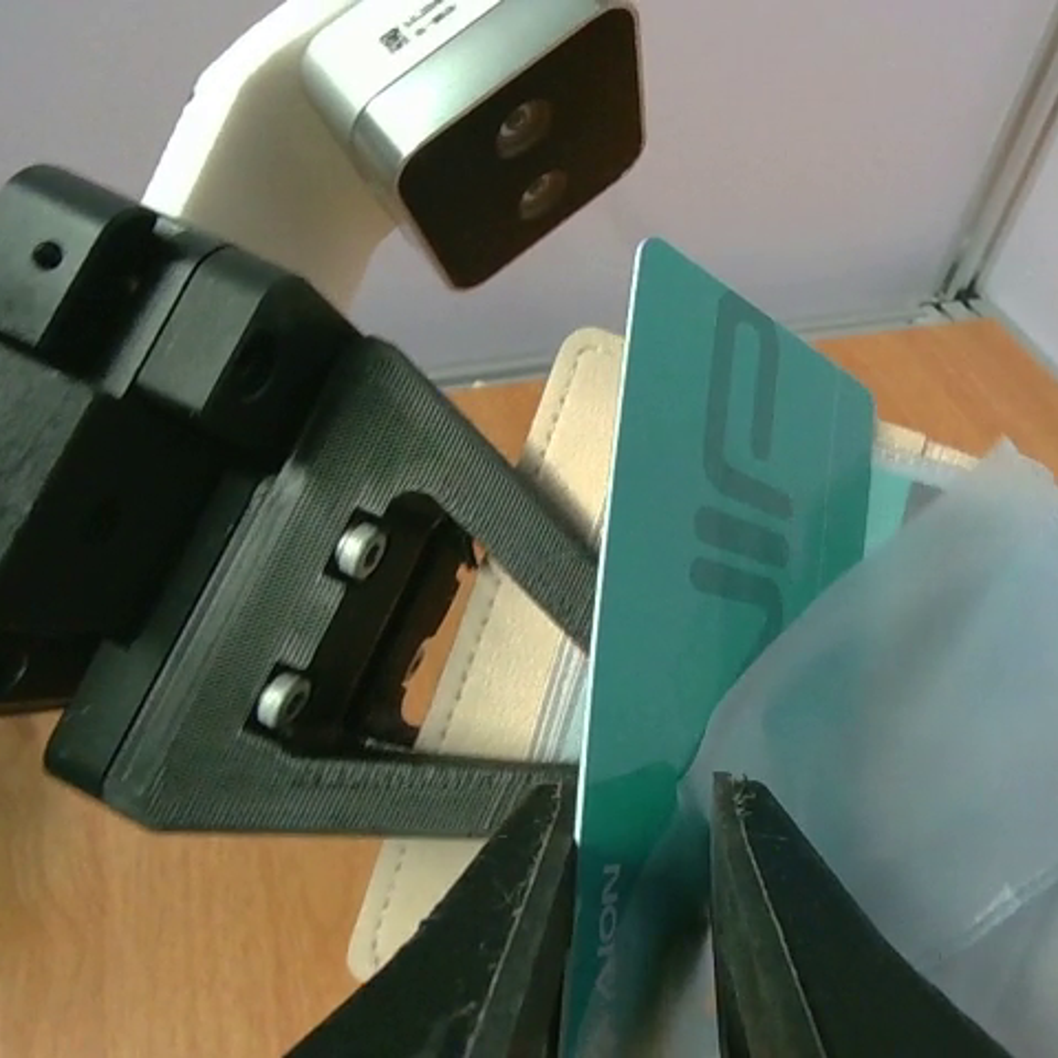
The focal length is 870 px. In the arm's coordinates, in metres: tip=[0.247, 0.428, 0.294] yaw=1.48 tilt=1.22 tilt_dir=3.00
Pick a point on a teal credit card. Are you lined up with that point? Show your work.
Teal credit card: pixel (743, 441)
Going straight down, the gripper lands at: (647, 829)
Error right in the image ≈ 0.008 m
Error up in the image ≈ 0.040 m
Image right, in the arm's axes = (cos(yaw), sin(yaw)) = (cos(1.48), sin(1.48)) = (0.091, 0.996)
Image up, in the arm's axes = (-sin(yaw), cos(yaw)) = (-0.996, 0.091)
Move = error right × image right + error up × image up = 0.008 × (0.091, 0.996) + 0.040 × (-0.996, 0.091) = (-0.039, 0.012) m
New position = tip + move = (0.247, 0.428) + (-0.039, 0.012) = (0.208, 0.440) m
Distance to move = √((-0.039)² + 0.012²) = 0.041 m
Lined up (within 0.02 m)? 0.041 ≥ 0.02, so no
